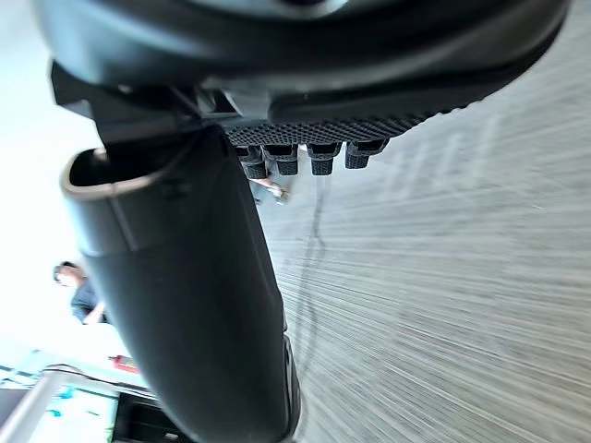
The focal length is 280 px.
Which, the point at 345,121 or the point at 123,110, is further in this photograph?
the point at 345,121

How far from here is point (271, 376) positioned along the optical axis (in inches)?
2.92

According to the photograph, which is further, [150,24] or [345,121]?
[345,121]

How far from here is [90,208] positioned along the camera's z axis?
49 millimetres

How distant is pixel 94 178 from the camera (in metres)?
0.053

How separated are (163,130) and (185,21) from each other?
19mm

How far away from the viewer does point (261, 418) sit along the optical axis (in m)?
0.073

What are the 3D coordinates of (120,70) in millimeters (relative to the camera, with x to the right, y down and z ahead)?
(-31, -26, 47)

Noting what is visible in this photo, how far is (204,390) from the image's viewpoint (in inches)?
2.59

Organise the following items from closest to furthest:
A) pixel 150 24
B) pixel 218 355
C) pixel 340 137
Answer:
pixel 150 24
pixel 218 355
pixel 340 137

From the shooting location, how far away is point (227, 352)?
0.064 m

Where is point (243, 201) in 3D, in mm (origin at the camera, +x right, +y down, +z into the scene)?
(-14, -6, 66)

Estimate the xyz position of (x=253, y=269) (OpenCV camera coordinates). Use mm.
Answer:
(-12, 11, 68)

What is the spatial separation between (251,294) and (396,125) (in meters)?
0.056

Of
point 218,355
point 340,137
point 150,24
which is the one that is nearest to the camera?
point 150,24

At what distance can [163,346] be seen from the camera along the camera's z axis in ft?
0.195

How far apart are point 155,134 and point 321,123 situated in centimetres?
4.2

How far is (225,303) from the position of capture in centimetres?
6.2

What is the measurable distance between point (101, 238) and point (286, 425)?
68mm

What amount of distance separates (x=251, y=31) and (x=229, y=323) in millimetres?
57

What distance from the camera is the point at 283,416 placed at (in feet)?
0.253

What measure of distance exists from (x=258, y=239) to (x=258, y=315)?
19 millimetres
